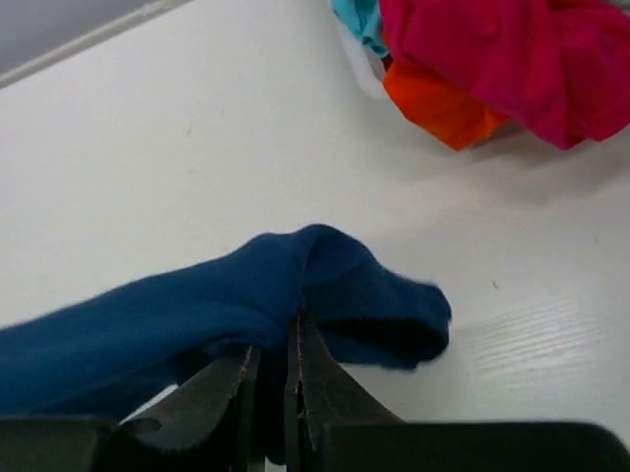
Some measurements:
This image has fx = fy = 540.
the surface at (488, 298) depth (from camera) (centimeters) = 43.5
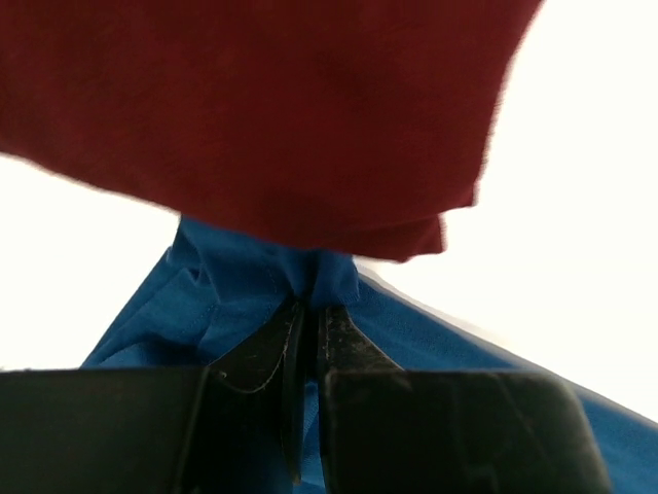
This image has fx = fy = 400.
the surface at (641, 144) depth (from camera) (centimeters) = 11.4
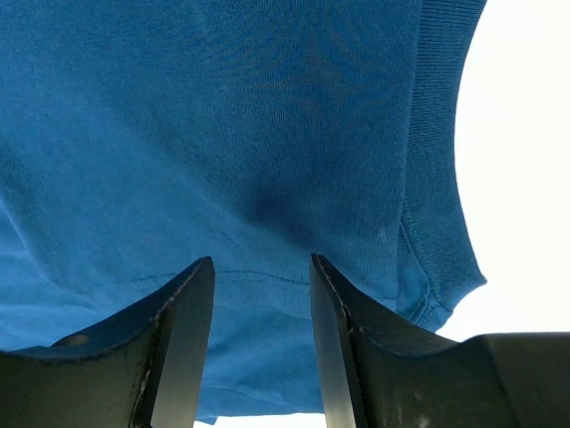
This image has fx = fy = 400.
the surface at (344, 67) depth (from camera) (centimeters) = 11.5
